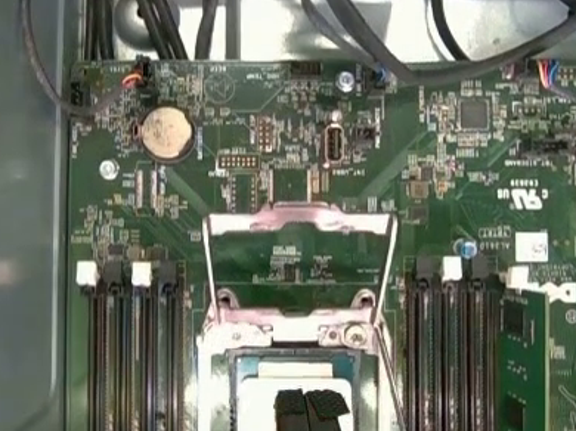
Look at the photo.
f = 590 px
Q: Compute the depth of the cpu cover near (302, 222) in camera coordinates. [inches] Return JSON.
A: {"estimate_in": 9.2}
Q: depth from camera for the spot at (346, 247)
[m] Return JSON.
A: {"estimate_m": 0.234}
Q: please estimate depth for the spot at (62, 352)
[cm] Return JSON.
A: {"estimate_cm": 22.9}
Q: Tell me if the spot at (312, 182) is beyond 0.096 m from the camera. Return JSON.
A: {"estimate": true}
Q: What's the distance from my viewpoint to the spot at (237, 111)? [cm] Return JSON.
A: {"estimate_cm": 23.3}
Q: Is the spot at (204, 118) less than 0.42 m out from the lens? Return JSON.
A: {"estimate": true}
